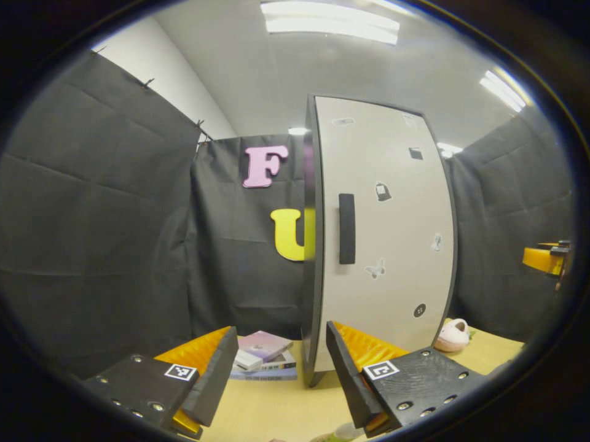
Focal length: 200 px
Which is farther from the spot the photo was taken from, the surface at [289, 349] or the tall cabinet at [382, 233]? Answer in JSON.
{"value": "surface at [289, 349]"}
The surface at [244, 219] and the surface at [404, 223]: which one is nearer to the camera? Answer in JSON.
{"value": "surface at [404, 223]"}
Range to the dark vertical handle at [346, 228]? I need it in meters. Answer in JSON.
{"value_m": 0.405}
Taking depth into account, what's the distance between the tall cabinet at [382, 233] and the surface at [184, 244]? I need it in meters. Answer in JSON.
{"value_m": 0.971}
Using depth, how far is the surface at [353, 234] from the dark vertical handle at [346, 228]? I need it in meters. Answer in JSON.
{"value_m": 0.019}
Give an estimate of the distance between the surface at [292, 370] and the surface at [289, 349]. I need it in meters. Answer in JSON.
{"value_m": 0.156}
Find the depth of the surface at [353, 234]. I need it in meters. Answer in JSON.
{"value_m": 0.400}
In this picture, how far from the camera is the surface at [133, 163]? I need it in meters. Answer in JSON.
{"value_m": 0.671}
